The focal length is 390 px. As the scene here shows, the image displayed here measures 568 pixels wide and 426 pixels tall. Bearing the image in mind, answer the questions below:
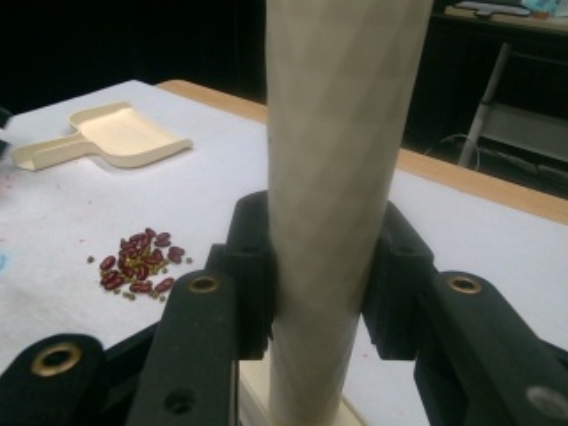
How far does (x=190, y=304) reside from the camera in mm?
65

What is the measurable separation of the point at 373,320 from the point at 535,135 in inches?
68.05

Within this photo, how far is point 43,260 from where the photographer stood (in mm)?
329

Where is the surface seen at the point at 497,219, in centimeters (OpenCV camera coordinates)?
(22.4, 0.7, 40.5)

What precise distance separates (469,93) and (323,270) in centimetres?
173.5

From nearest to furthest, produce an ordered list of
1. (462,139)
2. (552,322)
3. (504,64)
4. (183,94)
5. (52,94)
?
(552,322)
(183,94)
(52,94)
(504,64)
(462,139)

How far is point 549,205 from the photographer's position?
0.463 meters

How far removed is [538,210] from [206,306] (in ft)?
1.632

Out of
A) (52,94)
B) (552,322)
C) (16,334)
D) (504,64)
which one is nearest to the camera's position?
(16,334)

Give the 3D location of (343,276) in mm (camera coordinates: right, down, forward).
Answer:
(12, 13, 80)

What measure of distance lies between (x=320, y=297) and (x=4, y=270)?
337 millimetres

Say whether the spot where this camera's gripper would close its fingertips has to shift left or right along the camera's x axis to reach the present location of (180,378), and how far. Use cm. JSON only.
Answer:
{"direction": "left", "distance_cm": 2.1}

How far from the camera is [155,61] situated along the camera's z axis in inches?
56.09

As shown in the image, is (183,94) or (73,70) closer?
(183,94)

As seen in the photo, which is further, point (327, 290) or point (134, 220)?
point (134, 220)

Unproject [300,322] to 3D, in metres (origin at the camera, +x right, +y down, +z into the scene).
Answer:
(0.004, 0.025, 0.088)

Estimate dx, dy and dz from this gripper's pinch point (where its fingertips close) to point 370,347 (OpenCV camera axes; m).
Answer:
(0.054, 0.089, 0.163)

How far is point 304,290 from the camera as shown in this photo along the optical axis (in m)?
0.082

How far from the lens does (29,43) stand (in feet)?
3.504

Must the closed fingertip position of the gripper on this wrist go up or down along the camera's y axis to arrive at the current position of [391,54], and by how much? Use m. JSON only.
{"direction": "up", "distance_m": 0.029}

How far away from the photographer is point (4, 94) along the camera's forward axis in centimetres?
105.8

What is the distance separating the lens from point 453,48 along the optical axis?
153.6 centimetres

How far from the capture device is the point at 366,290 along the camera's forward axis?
8.8 centimetres

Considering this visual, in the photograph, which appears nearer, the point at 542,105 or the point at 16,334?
the point at 16,334

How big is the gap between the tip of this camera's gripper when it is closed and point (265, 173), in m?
0.355

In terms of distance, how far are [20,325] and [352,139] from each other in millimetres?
309

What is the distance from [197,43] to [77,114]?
3.734ft
